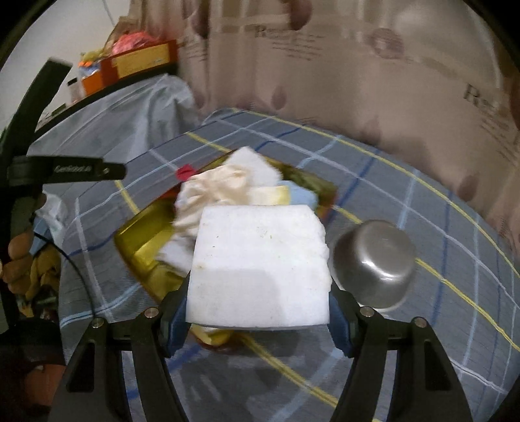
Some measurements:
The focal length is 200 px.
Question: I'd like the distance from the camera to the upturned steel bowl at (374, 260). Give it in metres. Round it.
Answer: 0.18 m

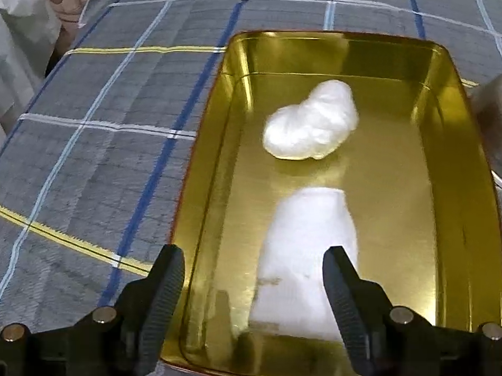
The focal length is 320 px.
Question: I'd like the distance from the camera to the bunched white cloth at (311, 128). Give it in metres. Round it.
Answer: 0.20 m

